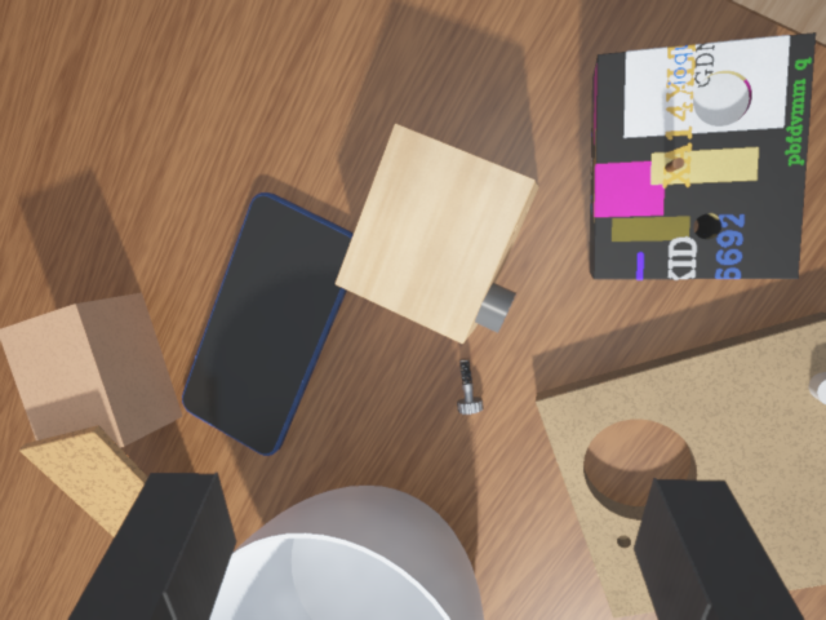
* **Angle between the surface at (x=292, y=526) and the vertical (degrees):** 1
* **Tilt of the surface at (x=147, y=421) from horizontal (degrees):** 90
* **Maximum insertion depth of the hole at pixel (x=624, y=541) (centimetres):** 0.8
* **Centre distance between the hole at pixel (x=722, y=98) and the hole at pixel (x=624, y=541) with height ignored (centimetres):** 21.3
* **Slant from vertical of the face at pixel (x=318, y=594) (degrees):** 90
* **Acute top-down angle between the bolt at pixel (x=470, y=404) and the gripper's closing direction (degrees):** 82
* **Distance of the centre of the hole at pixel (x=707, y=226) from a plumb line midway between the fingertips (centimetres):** 10.3
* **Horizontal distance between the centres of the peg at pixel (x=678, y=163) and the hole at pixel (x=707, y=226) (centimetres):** 2.9
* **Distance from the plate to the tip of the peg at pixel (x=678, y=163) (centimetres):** 1.8
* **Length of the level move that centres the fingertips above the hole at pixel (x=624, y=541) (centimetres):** 11.8
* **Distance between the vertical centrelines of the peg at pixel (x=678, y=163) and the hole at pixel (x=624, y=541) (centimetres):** 18.5
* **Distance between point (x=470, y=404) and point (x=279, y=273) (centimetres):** 13.2
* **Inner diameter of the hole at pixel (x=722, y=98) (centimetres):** 2.2
